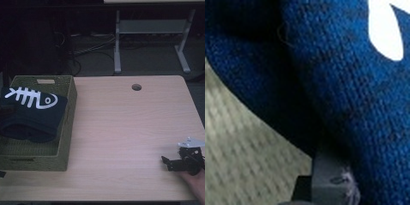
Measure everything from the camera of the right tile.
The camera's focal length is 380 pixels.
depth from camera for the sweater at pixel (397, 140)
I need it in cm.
approx. 8.3cm

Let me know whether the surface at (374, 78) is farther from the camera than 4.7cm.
yes

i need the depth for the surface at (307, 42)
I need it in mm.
approx. 89mm

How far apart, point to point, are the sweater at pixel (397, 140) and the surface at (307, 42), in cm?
approx. 3.1cm

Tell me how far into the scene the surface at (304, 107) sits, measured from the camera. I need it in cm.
approx. 12.2cm

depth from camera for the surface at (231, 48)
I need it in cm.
approx. 12.3cm

